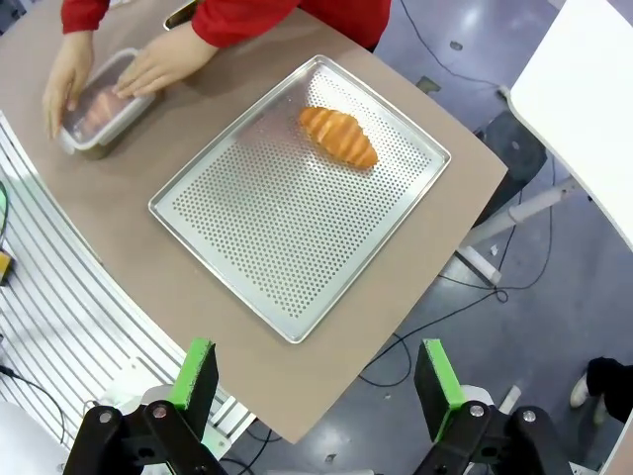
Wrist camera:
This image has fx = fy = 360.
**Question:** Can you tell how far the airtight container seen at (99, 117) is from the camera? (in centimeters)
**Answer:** 50.1

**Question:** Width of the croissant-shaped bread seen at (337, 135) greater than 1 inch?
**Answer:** Yes.

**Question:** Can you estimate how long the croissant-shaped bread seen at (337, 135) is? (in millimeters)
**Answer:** 142

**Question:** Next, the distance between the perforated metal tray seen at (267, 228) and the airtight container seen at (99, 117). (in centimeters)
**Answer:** 35.2

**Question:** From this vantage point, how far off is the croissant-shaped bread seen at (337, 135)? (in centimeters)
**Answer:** 52.4

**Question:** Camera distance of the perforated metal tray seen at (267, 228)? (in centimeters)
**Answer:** 52.4

